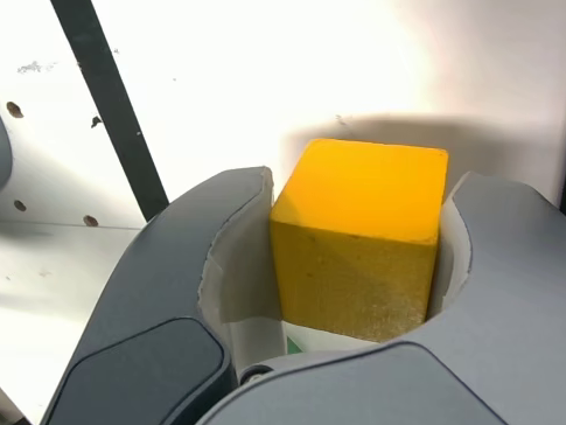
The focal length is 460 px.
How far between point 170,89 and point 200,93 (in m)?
0.014

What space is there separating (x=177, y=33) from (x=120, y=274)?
122mm

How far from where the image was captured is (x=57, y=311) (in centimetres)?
33.4

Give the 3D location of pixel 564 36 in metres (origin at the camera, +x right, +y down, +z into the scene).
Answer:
(0.085, -0.053, 0.138)

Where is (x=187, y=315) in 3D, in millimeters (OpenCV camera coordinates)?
(-16, 17, 75)

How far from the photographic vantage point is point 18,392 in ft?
1.516

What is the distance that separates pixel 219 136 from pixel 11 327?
0.976ft

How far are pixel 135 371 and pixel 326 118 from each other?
132mm

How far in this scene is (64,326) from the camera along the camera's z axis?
34.4 cm

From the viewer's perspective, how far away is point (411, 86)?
16.1cm

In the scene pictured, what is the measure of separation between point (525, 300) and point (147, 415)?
0.187 feet

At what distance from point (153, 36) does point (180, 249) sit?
12.2 centimetres

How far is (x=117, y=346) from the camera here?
7.2 centimetres

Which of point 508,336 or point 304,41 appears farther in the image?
point 304,41

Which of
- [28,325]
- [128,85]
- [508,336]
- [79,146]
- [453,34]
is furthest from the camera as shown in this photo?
[28,325]

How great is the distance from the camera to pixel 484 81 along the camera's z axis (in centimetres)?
15.3

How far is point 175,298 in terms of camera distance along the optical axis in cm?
7.9

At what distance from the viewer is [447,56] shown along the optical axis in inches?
5.97

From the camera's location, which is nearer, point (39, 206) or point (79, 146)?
point (79, 146)

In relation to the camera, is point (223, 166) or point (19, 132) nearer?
point (223, 166)

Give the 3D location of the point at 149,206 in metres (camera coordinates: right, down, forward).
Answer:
(-0.069, -0.003, 0.237)

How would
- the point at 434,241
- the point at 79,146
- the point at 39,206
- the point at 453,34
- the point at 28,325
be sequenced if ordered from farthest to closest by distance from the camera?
the point at 28,325 > the point at 39,206 > the point at 79,146 > the point at 453,34 > the point at 434,241

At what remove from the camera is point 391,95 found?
165 millimetres
